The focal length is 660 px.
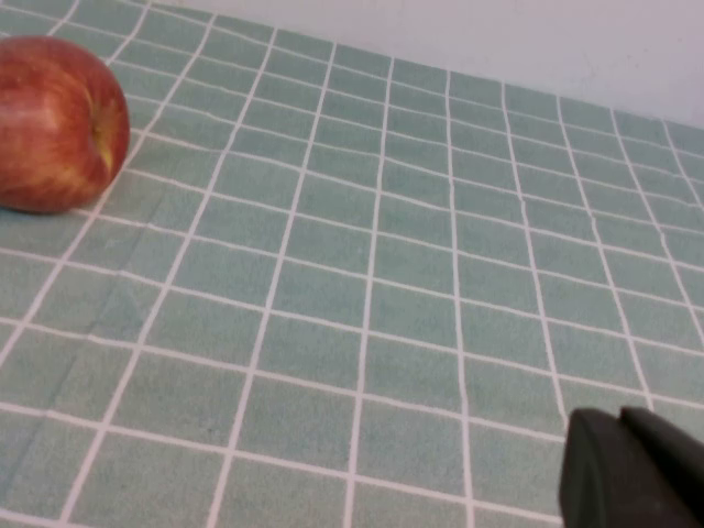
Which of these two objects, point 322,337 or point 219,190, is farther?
point 219,190

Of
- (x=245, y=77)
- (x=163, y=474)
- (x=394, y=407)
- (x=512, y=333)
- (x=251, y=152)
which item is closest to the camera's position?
(x=163, y=474)

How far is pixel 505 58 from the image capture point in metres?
0.565

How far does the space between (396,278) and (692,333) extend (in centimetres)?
18.0

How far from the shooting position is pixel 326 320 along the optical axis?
13.22 inches

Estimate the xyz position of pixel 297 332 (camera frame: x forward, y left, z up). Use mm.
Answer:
(326, 22, -30)

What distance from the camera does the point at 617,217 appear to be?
46.8 centimetres

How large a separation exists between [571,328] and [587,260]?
6.7 cm

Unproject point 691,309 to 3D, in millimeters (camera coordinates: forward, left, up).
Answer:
(410, -213, -23)

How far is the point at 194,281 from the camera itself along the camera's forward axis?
0.334 m

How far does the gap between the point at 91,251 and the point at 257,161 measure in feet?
0.410

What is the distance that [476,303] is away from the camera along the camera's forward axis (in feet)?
1.217

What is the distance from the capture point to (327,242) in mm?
376

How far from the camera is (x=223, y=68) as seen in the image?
484mm

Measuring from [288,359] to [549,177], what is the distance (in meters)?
0.268

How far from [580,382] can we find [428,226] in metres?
0.127

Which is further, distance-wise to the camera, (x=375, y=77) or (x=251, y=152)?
(x=375, y=77)

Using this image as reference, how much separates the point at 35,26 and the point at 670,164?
49.0cm

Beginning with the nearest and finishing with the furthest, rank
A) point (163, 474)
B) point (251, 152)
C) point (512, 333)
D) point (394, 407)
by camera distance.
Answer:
point (163, 474) → point (394, 407) → point (512, 333) → point (251, 152)

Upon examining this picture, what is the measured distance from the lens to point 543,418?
0.326 meters

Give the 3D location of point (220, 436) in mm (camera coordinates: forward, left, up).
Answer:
(280, 51, -69)

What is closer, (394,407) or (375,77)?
(394,407)

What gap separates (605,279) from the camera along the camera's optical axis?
0.412m
